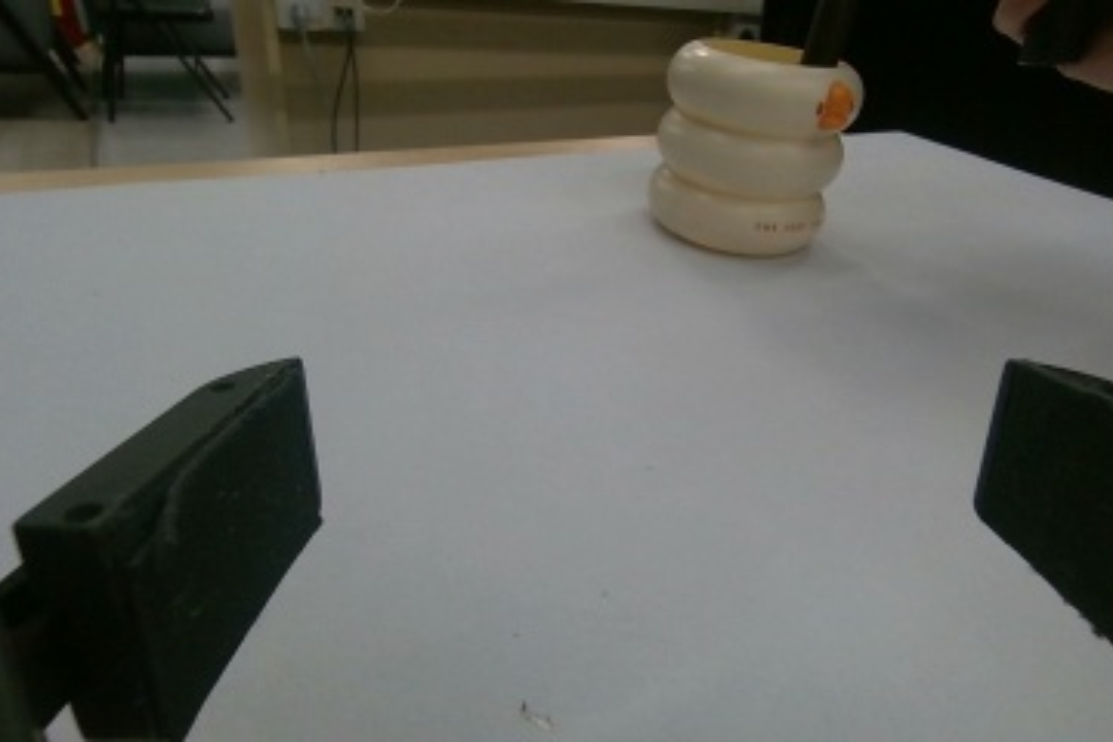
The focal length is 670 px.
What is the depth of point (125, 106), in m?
2.850
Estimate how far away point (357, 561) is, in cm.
17.6
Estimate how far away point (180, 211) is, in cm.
34.5
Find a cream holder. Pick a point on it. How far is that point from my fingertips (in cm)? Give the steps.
Where the fingertips would meet: at (632, 415), depth: about 11.4 cm
Cream holder: at (749, 146), depth: about 34.0 cm
Ahead = object depth - fingertip depth = 34.0 - 11.4 = 22.6 cm
Right of the fingertips: about 7.9 cm
Down from the fingertips: about -12.2 cm
Straight-line distance = sqrt(ahead^2 + right^2 + down^2) = sqrt(22.6^2 + 7.9^2 + (-12.2)^2) = 26.9 cm
